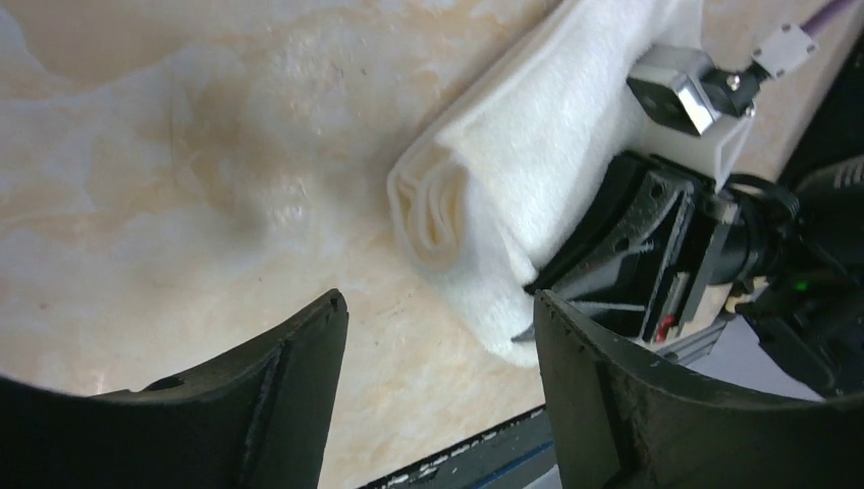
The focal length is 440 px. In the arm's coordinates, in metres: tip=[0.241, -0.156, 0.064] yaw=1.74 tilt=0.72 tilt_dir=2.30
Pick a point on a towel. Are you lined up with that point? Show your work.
Towel: at (496, 177)
Spot straight below the gripper: (360, 237)
Gap right in the picture ≈ 0.065 m
Gap up in the picture ≈ 0.016 m
Picture right, in the arm's axes = (cos(yaw), sin(yaw)) = (cos(1.74), sin(1.74)) = (-0.168, 0.986)
Picture up, in the arm's axes = (-sin(yaw), cos(yaw)) = (-0.986, -0.168)
Move = gap right * picture right + gap up * picture up = 0.065 * (-0.168, 0.986) + 0.016 * (-0.986, -0.168) = (-0.027, 0.061) m
Target = tip + move = (0.241, -0.156) + (-0.027, 0.061) = (0.214, -0.095) m
Length of the move = sqrt((-0.027)^2 + 0.061^2) = 0.067 m
Lined up (within 0.02 m)? 0.067 >= 0.02, so no
